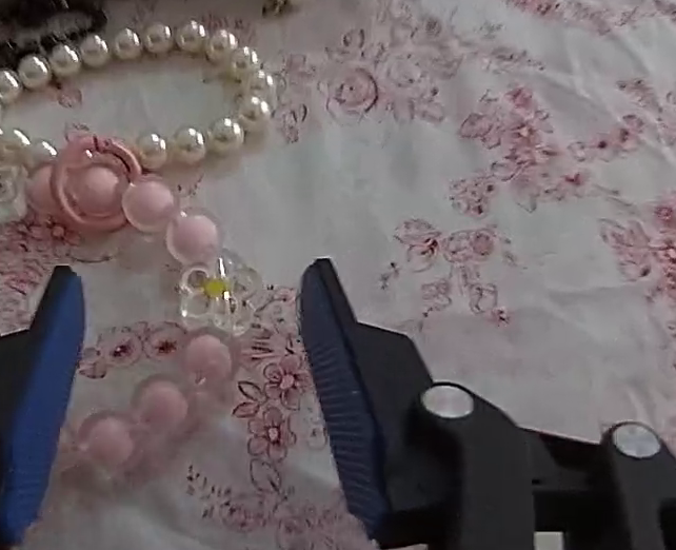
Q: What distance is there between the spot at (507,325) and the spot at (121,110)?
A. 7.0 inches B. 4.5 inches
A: B.
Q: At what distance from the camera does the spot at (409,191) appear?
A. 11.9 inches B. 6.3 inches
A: B.
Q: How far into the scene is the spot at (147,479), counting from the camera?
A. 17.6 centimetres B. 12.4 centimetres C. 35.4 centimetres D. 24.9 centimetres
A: B.
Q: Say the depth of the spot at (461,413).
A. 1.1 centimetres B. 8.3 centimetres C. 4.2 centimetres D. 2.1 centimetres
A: B.
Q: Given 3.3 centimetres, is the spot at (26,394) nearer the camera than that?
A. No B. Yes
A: A.
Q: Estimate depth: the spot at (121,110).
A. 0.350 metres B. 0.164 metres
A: B.
